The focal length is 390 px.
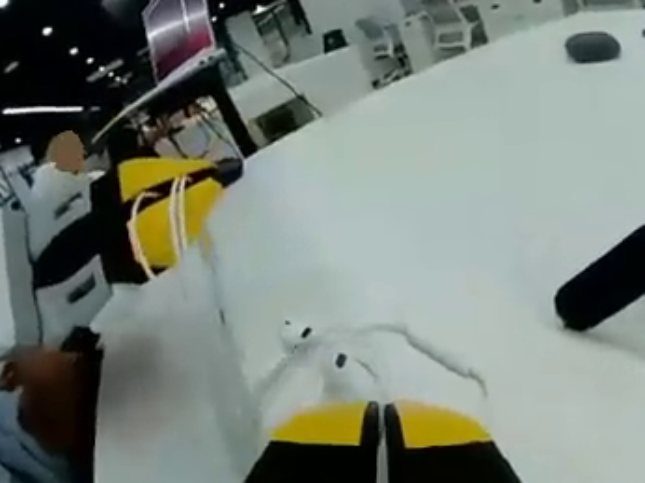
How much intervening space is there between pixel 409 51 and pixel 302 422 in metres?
3.783

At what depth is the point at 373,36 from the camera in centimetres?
376.1

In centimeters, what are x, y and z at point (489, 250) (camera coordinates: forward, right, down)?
(18.8, 8.4, 0.5)

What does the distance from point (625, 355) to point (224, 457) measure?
0.163 m

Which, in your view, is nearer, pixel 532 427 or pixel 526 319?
pixel 532 427

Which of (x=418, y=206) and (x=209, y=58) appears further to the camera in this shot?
(x=209, y=58)

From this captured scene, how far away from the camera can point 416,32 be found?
10.181 feet

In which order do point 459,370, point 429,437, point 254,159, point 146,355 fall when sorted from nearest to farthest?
point 429,437 < point 459,370 < point 146,355 < point 254,159

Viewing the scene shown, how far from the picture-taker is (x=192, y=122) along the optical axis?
177.7cm

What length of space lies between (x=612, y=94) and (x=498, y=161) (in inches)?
6.83

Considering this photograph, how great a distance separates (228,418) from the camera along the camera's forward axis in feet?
0.543

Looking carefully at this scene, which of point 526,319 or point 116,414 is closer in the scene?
point 526,319

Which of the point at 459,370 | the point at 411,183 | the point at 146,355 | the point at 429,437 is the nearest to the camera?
the point at 429,437

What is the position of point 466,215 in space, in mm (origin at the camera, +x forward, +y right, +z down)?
(224, 86, -16)

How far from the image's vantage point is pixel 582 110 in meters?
0.281

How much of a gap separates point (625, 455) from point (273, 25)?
5545 mm

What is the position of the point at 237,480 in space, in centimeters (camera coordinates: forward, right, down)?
(13.4, -3.7, 9.4)

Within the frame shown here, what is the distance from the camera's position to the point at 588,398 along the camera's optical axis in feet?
0.333

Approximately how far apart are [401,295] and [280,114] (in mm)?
2144

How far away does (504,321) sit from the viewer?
148 millimetres

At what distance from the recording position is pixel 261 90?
6.447 feet

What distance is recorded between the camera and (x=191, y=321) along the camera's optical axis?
0.830ft

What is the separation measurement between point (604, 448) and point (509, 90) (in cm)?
42.1
